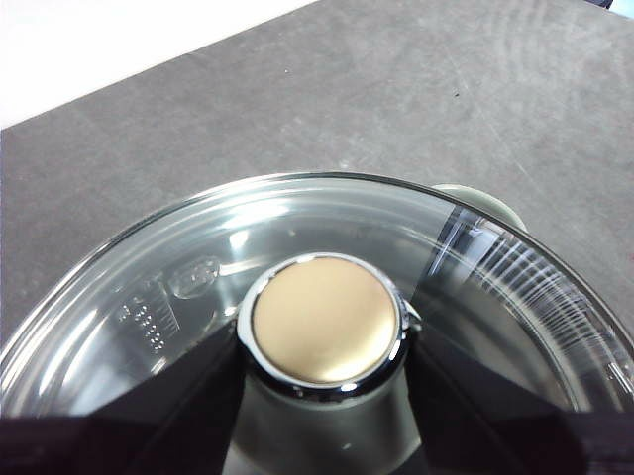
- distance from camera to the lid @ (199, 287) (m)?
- 0.21 meters
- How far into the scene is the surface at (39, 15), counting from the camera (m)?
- 0.44 meters
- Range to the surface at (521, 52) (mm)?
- 600 millimeters
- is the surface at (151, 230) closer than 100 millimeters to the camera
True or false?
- false
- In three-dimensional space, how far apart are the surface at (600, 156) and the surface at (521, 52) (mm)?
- 208 millimeters
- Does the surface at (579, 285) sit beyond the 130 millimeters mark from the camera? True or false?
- true
